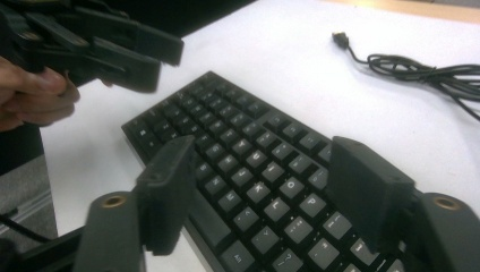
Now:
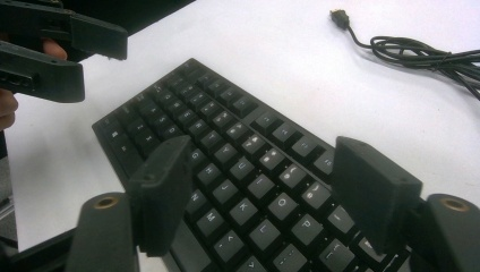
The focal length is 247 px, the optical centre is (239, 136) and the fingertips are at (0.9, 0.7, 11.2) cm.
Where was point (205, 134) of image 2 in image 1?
[224, 131]
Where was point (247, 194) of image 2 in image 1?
[261, 179]
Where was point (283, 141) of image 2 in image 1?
[292, 136]
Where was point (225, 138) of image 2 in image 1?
[241, 135]
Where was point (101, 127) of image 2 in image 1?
[130, 127]
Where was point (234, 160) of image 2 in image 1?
[250, 152]
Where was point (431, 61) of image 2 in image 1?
[420, 75]
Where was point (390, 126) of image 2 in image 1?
[384, 128]
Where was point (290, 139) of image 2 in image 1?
[297, 136]
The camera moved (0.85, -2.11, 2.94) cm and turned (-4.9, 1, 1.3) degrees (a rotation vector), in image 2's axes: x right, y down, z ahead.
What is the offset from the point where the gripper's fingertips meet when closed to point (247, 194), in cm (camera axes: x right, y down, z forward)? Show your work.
In image 1: (261, 179)
Lens distortion: small
Corrected for the turn = (261, 179) rotated by (4.9, -1, -1.3) degrees = (257, 157)
Parallax in y = 157 - 194 = -37 px
Pixels from centre = 157 - 136 = 21 px
Depth = (focal length * move down - pixels from centre * move ahead) / parallax = (247 * (-2.11) - 21 * 2.94) / (-37) = (-521.17 - 61.74) / (-37) = -582.91 / (-37) = 15.8 cm
Right of the camera = (x - centre x) * depth / focal length = (247 - 239) * 15.8 / 247 = 0.5 cm
Down from the camera = (y - centre y) * depth / focal length = (194 - 136) * 15.8 / 247 = 3.7 cm
Offset = (right, down, depth) - fingertips = (0.5, 3.7, 15.8) - (0.9, 0.7, 11.2) = (-0.4, 3.0, 4.6) cm
Between the fingers? no
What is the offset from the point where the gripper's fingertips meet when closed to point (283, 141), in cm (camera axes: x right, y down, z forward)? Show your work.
In image 1: (292, 136)
Lens distortion: small
Corrected for the turn = (292, 136) rotated by (4.9, -1, -1.3) degrees = (287, 114)
Parallax in y = 114 - 141 = -27 px
Pixels from centre = 114 - 136 = -22 px
Depth = (focal length * move down - pixels from centre * move ahead) / parallax = (247 * (-2.11) - (-22) * 2.94) / (-27) = (-521.17 - (-64.68)) / (-27) = -456.49 / (-27) = 16.9 cm
Right of the camera = (x - centre x) * depth / focal length = (283 - 239) * 16.9 / 247 = 3.0 cm
Down from the camera = (y - centre y) * depth / focal length = (141 - 136) * 16.9 / 247 = 0.3 cm
Offset = (right, down, depth) - fingertips = (3.0, 0.3, 16.9) - (0.9, 0.7, 11.2) = (2.1, -0.4, 5.7) cm
Between the fingers? no
